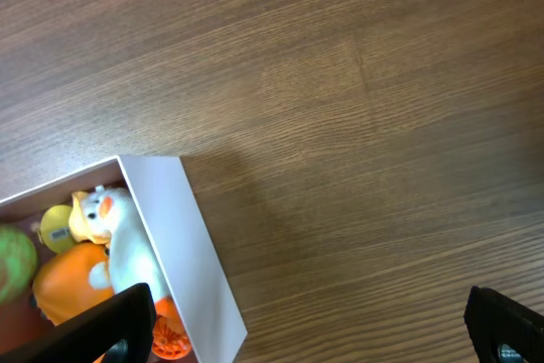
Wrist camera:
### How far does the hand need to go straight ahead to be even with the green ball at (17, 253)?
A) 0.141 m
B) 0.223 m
A) 0.141 m

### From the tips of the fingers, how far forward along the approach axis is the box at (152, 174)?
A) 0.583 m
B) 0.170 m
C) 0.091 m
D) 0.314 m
B) 0.170 m

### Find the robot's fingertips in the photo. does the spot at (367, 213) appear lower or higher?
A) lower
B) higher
B) higher

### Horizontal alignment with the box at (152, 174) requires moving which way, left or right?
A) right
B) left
B) left

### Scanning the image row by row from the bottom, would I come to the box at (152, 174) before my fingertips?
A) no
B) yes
A) no

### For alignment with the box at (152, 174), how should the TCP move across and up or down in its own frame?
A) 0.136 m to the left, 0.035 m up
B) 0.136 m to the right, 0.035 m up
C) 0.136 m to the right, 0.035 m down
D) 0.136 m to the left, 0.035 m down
D) 0.136 m to the left, 0.035 m down

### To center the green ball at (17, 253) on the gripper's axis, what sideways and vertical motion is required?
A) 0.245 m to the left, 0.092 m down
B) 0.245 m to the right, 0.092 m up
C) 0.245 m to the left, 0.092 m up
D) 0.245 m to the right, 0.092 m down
A) 0.245 m to the left, 0.092 m down

